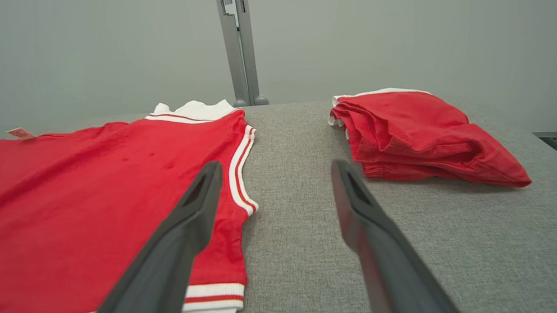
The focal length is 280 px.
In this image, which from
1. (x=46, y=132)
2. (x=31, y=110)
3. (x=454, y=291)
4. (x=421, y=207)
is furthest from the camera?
(x=31, y=110)

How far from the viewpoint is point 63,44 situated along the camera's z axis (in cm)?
70.3

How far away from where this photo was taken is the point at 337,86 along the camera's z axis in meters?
0.747

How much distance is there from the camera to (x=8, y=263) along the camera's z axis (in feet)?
0.760

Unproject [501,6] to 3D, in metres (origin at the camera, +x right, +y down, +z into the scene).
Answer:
(0.496, -0.334, 0.606)

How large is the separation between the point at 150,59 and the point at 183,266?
78.2 centimetres

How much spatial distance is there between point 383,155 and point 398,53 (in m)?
0.534

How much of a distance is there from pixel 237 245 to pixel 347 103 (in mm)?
194

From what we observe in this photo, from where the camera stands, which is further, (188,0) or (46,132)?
(188,0)

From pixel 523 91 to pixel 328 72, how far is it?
1.653 feet

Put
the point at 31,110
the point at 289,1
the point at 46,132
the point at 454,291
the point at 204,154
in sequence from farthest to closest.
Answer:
the point at 31,110 → the point at 289,1 → the point at 46,132 → the point at 204,154 → the point at 454,291

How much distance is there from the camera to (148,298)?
2.42 inches

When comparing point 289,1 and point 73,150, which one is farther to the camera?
point 289,1

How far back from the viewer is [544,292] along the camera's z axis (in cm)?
18.7

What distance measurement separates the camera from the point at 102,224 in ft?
0.855

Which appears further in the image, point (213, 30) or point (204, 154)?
point (213, 30)

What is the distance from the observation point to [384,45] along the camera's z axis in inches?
26.67

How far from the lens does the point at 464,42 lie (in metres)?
0.658

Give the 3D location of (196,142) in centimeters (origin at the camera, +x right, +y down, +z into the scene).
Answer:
(-10.4, -1.8, 35.0)

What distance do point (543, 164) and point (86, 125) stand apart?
0.628 metres

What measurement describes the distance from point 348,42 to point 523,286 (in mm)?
614

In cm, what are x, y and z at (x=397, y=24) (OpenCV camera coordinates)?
(28.0, -30.9, 64.8)

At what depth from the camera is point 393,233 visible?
0.253 ft
